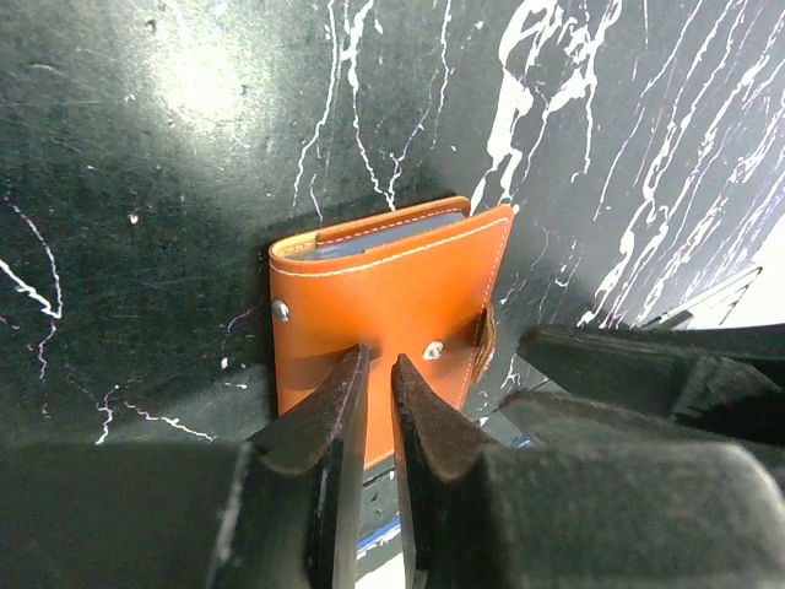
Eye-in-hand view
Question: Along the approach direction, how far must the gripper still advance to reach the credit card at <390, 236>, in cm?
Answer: roughly 2.1 cm

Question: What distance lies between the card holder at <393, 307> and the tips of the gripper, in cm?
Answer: roughly 1.8 cm

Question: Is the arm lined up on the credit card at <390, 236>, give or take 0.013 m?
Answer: no

